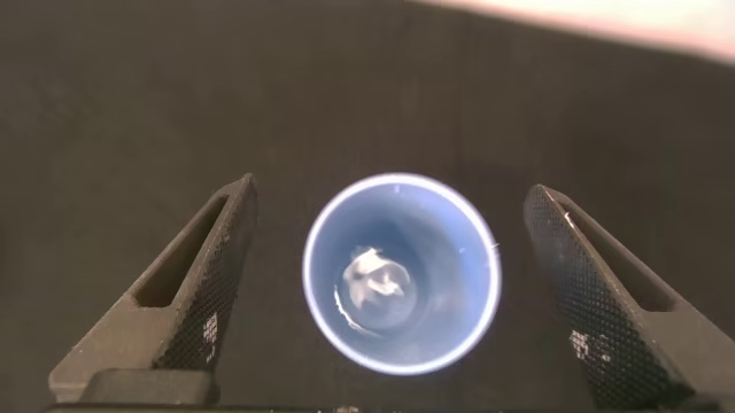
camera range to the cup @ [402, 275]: 24 cm
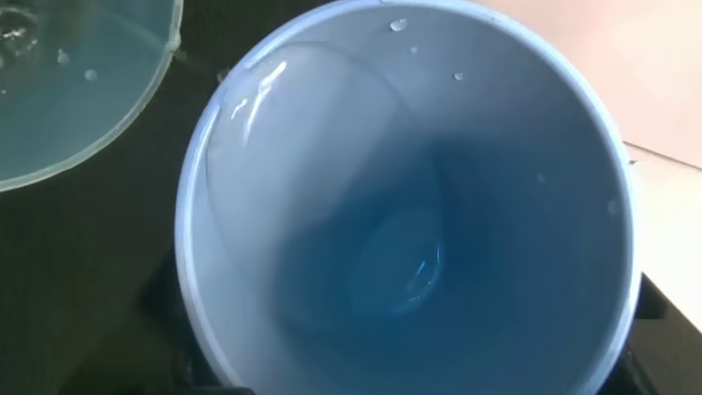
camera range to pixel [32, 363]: 21 cm
